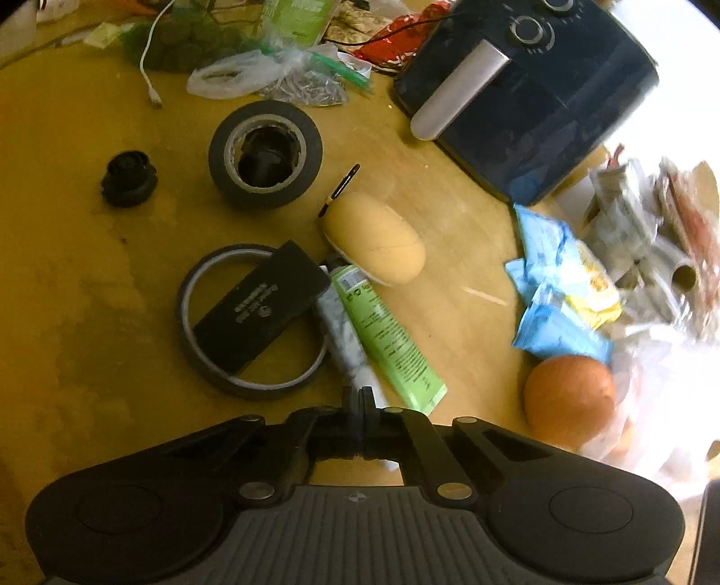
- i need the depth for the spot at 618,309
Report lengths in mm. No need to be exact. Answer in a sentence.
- Its depth is about 316 millimetres.
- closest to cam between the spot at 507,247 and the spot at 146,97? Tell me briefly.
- The spot at 146,97, by the look of it.
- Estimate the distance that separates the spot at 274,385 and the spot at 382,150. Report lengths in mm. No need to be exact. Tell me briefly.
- 262 millimetres or so.
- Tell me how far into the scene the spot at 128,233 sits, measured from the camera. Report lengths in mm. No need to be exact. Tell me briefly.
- 166 millimetres, roughly.
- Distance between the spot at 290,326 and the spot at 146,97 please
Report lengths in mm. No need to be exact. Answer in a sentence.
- It's about 255 millimetres.
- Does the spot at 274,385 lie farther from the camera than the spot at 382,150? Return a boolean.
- false
